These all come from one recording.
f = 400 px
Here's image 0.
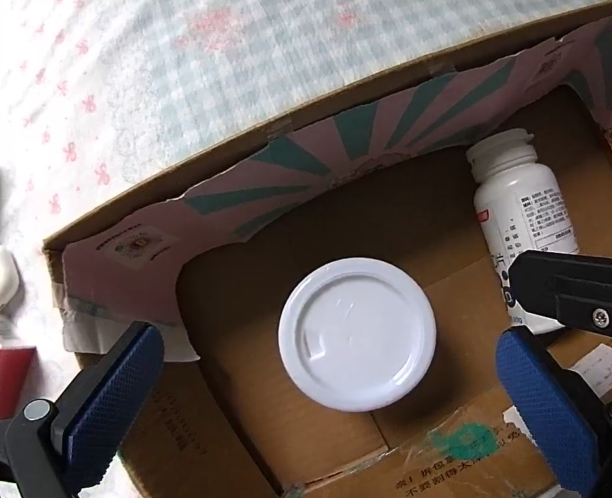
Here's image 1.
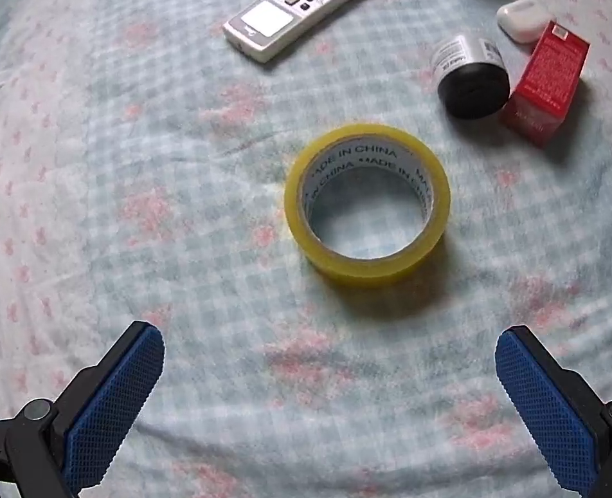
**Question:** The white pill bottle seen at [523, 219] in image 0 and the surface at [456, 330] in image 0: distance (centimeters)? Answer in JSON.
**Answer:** {"estimate_cm": 7.6}

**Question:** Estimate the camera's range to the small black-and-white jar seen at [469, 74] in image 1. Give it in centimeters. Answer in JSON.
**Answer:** {"estimate_cm": 22.7}

